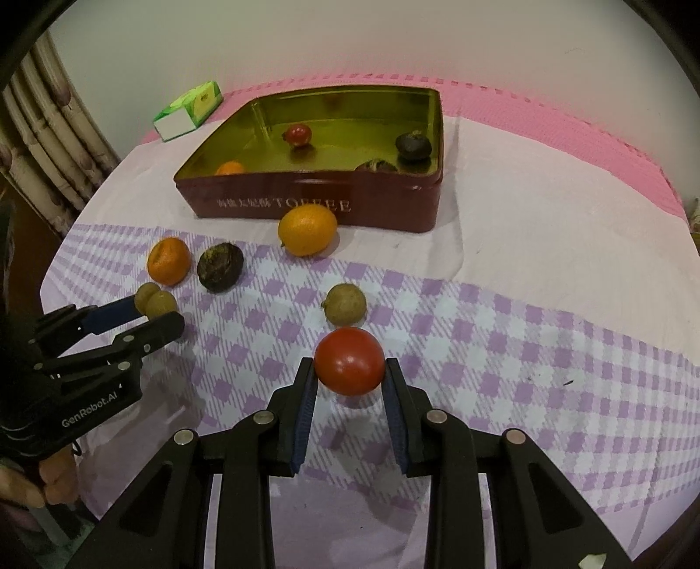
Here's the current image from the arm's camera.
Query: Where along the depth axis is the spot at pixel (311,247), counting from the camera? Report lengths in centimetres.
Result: 17.5cm
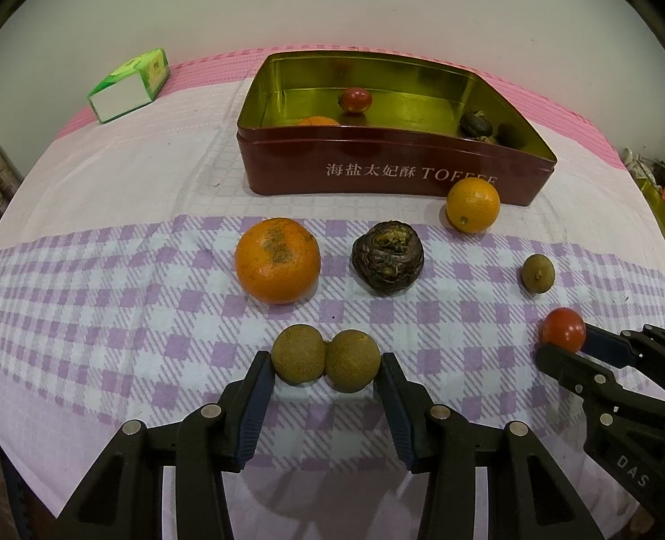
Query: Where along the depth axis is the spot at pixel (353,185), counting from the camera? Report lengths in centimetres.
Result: 17.3cm
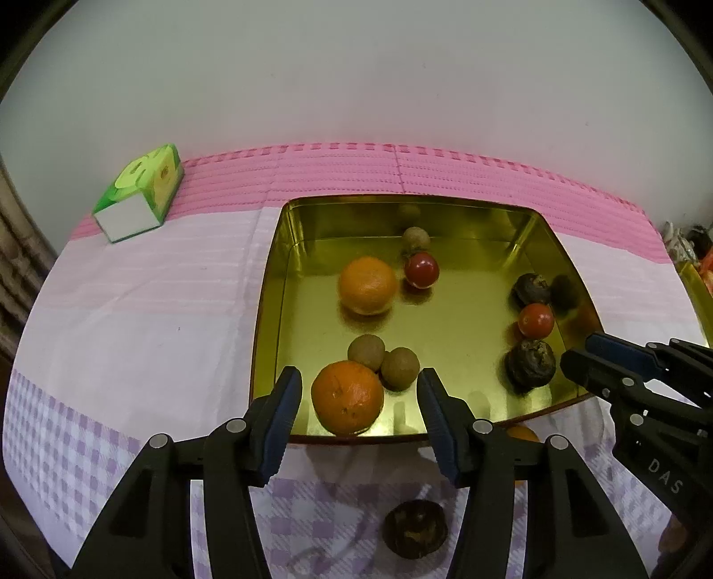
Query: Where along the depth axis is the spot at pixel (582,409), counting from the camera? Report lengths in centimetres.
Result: 15.6cm
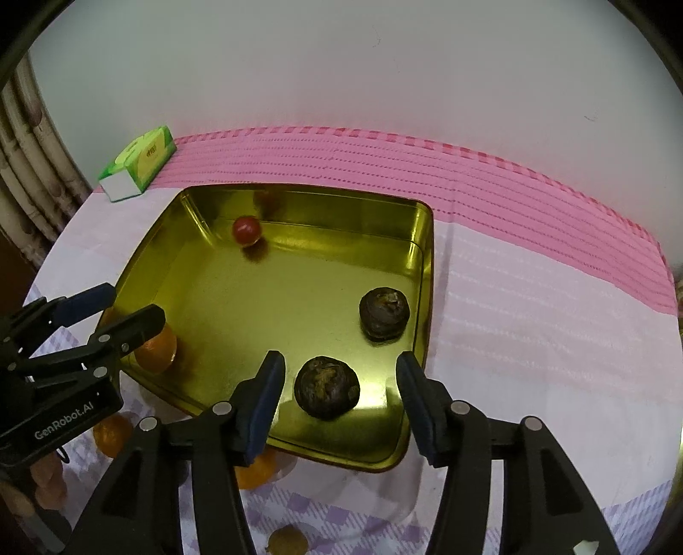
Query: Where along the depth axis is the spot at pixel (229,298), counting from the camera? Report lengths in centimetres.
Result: 20.5cm
